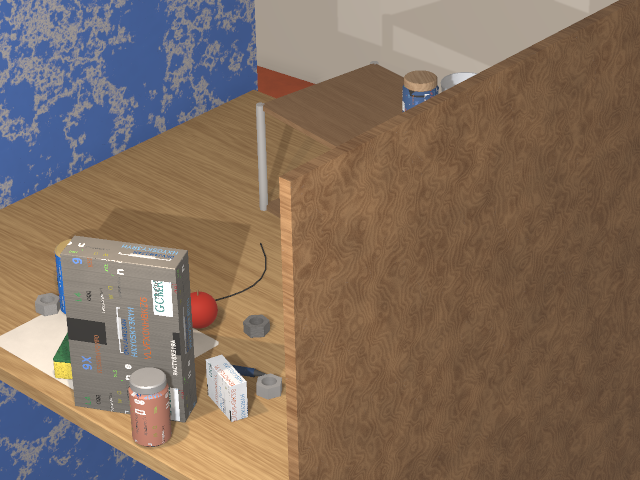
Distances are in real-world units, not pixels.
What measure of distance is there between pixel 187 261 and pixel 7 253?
65.9 cm

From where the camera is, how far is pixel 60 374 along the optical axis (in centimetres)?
314.0

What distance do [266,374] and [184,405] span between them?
173 millimetres

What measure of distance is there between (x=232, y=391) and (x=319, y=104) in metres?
0.71

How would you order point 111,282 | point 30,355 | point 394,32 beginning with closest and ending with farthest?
point 111,282
point 30,355
point 394,32

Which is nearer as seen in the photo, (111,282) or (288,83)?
(111,282)

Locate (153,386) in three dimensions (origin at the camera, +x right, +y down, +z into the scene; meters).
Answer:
(-0.251, 0.221, 2.924)

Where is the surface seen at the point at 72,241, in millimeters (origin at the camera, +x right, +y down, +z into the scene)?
(-378, 2, 2968)

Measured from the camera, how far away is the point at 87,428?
10.050ft

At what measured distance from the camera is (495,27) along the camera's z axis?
5.71 meters

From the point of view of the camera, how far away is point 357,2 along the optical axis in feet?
19.69

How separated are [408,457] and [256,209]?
2.799ft

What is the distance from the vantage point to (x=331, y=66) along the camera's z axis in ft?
20.28

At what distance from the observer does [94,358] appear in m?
3.02

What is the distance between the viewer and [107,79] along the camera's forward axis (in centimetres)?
373.1

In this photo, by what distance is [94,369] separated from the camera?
9.942 feet

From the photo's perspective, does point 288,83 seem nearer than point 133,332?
No
